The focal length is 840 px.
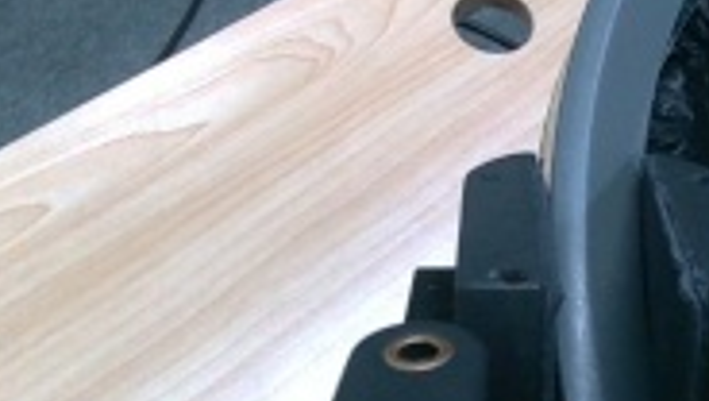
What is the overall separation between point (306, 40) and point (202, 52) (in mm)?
56

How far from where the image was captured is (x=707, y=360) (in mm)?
75

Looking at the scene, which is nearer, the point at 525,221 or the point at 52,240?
the point at 525,221

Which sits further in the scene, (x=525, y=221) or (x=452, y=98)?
(x=452, y=98)

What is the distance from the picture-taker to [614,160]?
0.338ft

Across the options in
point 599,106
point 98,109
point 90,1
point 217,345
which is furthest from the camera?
point 90,1

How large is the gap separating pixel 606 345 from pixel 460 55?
0.41m

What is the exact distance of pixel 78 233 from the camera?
43.7 centimetres

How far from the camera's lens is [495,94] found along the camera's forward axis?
47.4cm

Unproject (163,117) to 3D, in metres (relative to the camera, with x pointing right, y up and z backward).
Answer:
(-0.095, 0.043, -0.468)

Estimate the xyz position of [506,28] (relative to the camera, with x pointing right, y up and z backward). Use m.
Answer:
(0.093, 0.104, -0.505)

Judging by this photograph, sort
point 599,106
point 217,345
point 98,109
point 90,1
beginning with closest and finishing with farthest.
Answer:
point 599,106 < point 217,345 < point 98,109 < point 90,1

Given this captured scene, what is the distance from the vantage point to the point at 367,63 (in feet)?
1.59

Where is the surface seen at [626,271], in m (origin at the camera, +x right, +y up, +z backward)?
(0.032, -0.008, -0.094)

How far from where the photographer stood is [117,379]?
400 millimetres

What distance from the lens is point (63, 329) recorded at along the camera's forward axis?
413 mm

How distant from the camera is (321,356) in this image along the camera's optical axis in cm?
40.2

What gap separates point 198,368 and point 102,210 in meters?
0.10

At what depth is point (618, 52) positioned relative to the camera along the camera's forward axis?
0.11 metres

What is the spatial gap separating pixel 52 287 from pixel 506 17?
290mm

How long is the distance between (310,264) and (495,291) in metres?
0.35

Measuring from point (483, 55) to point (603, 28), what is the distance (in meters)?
0.38

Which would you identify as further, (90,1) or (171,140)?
(90,1)
